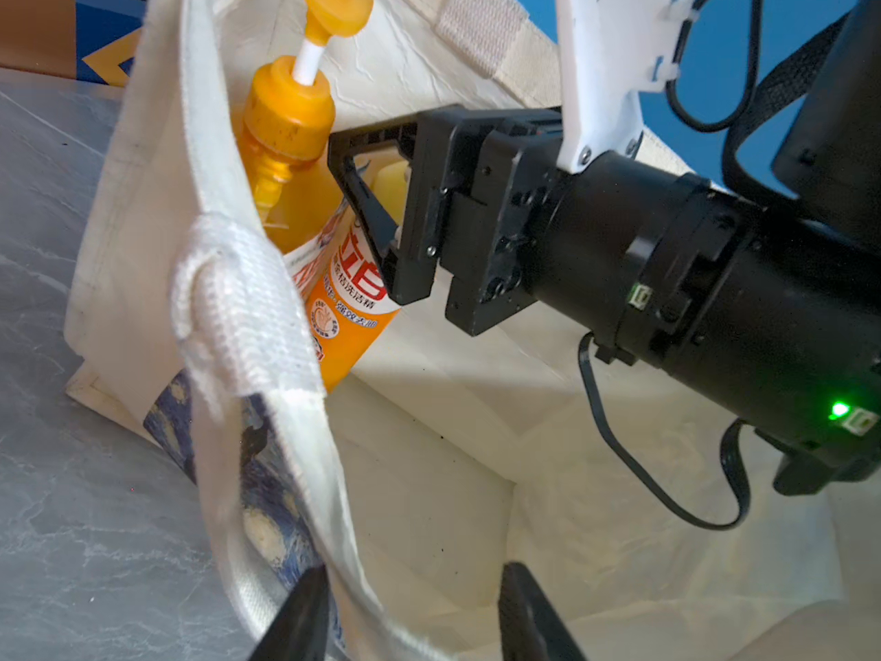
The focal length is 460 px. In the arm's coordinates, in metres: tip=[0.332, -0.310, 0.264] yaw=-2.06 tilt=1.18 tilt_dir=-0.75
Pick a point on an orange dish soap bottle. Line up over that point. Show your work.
Orange dish soap bottle: pixel (351, 308)
Where the gripper would land: (189, 658)
Error right in the image ≈ 0.016 m
Error up in the image ≈ 0.141 m
Image right, in the arm's axes = (cos(yaw), sin(yaw)) = (cos(-2.06), sin(-2.06)) = (-0.470, -0.883)
Image up, in the arm's axes = (-sin(yaw), cos(yaw)) = (0.883, -0.470)
Move = error right * image right + error up * image up = 0.016 * (-0.470, -0.883) + 0.141 * (0.883, -0.470) = (0.117, -0.080) m
Target = tip + move = (0.332, -0.310) + (0.117, -0.080) = (0.449, -0.390) m
Length of the move = sqrt(0.117^2 + (-0.080)^2) = 0.142 m
Lined up before the move (within 0.02 m)? 0.142 >= 0.02, so no
